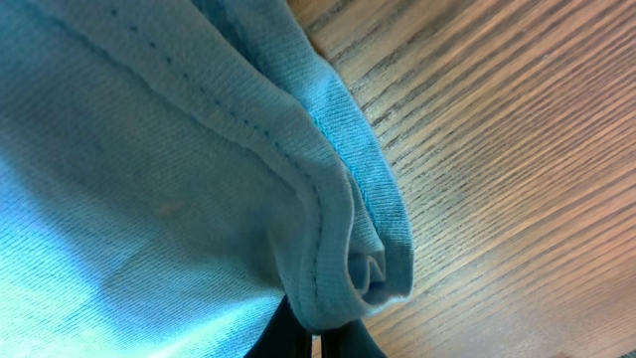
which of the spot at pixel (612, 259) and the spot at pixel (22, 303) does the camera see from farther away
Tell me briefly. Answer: The spot at pixel (612, 259) is the more distant one.
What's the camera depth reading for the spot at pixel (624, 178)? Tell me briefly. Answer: Roughly 10.9 cm from the viewpoint.
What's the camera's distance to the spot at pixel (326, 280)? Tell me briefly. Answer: It's roughly 8.0 cm from the lens.
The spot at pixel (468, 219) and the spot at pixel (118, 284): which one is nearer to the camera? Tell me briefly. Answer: The spot at pixel (118, 284) is closest.
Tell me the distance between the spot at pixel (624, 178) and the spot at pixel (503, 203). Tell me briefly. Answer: approx 4.6 cm
